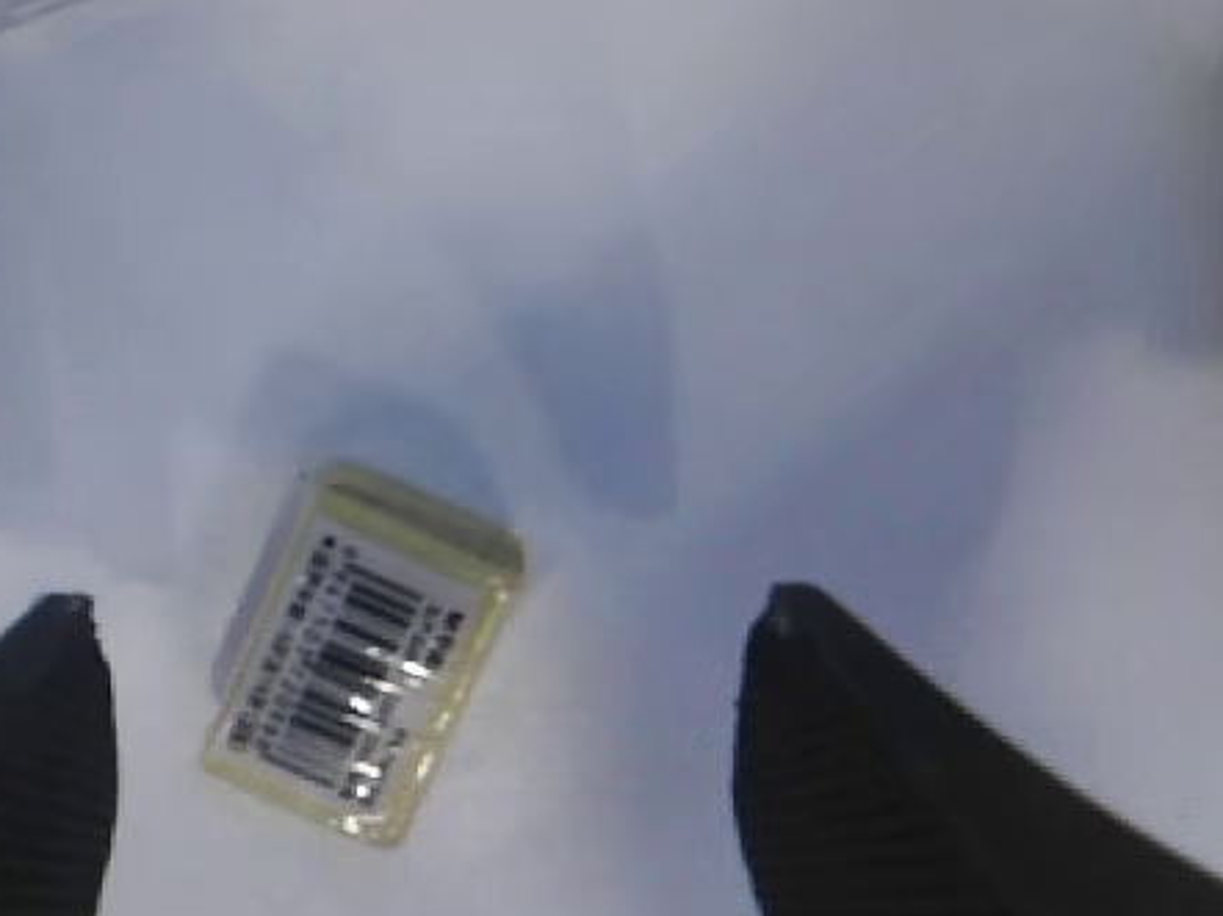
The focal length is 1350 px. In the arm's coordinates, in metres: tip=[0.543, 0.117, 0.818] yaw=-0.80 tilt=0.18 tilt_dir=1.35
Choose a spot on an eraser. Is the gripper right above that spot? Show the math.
Eraser: at (361, 651)
Where the gripper would land: (424, 594)
Offset right in the picture ≈ -0.006 m
Offset up in the picture ≈ -0.006 m
Picture right, in the arm's axes = (cos(yaw), sin(yaw)) = (cos(-0.80), sin(-0.80)) = (0.697, -0.717)
Picture up, in the arm's axes = (-sin(yaw), cos(yaw)) = (0.717, 0.697)
Move = offset right × picture right + offset up × picture up = -0.006 × (0.697, -0.717) + (-0.006) × (0.717, 0.697) = (-0.008, 0.000) m
Target = tip + move = (0.543, 0.117) + (-0.008, 0.000) = (0.535, 0.117) m
Length of the move = √((-0.008)² + 0.000²) = 0.008 m
Lined up (within 0.02 m)? 0.008 < 0.02, so yes
